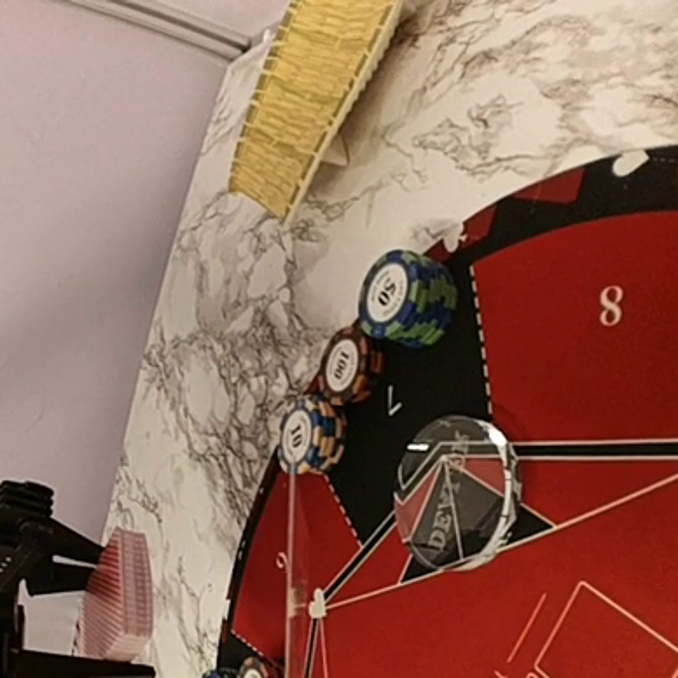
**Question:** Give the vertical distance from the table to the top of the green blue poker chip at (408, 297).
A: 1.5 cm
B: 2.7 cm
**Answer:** B: 2.7 cm

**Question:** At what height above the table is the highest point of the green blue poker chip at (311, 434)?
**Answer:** 2.0 cm

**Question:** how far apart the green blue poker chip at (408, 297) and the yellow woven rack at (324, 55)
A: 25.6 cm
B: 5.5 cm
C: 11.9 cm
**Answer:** A: 25.6 cm

